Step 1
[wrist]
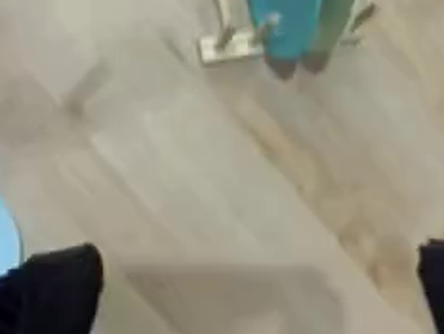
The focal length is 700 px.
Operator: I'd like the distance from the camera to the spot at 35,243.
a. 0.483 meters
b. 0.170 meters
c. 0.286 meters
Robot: a. 0.483 meters
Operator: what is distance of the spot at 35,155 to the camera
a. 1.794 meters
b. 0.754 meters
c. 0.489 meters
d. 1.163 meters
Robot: c. 0.489 meters
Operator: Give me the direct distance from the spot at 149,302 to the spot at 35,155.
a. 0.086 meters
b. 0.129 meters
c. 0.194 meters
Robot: b. 0.129 meters
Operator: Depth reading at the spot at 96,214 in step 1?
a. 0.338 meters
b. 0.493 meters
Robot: b. 0.493 meters
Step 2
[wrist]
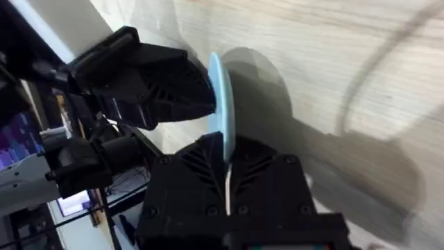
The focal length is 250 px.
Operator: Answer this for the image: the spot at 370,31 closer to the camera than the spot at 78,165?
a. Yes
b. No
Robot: a. Yes
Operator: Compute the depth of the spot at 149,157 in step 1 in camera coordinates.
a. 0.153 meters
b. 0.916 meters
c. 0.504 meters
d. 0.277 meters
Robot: c. 0.504 meters
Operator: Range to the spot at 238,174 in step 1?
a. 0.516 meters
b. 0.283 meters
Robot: a. 0.516 meters
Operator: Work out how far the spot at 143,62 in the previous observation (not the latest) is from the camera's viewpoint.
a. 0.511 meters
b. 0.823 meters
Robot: a. 0.511 meters
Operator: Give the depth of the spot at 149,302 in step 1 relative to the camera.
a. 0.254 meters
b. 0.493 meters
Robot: b. 0.493 meters
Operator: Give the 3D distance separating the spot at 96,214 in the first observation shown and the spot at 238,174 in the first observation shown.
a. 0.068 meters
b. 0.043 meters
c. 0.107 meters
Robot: c. 0.107 meters
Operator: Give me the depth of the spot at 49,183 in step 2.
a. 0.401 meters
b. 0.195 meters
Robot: a. 0.401 meters
